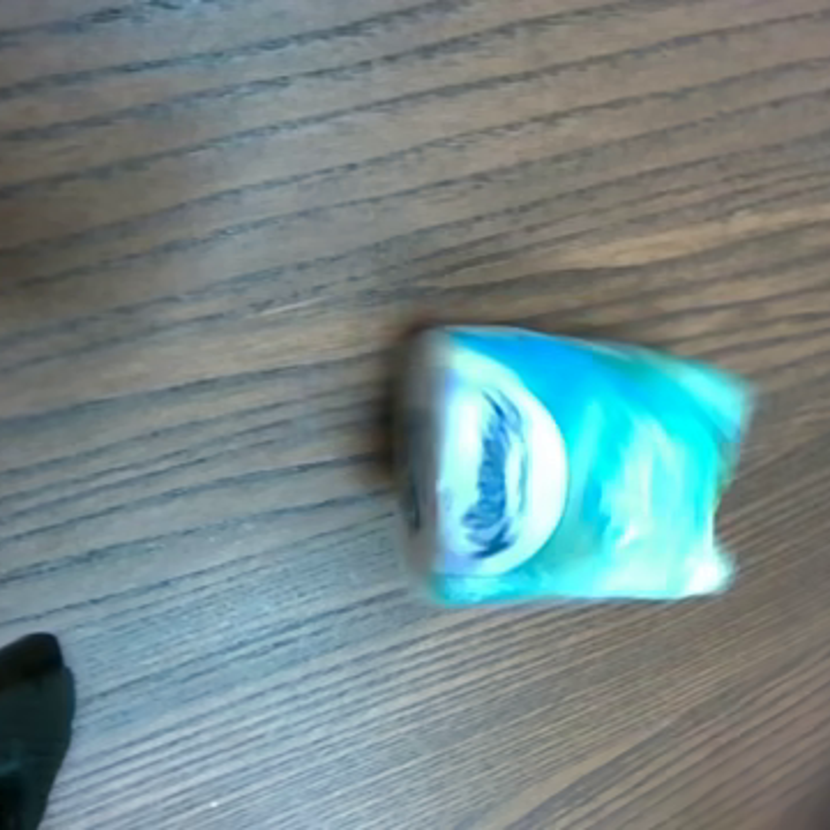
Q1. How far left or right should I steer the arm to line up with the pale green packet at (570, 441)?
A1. Lining my fingers up with the pale green packet at (570, 441) takes a sideways move of 1.0 in to the right.

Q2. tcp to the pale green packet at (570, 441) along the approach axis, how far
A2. The approach-axis offset between the TCP and the pale green packet at (570, 441) is 2.5 in.

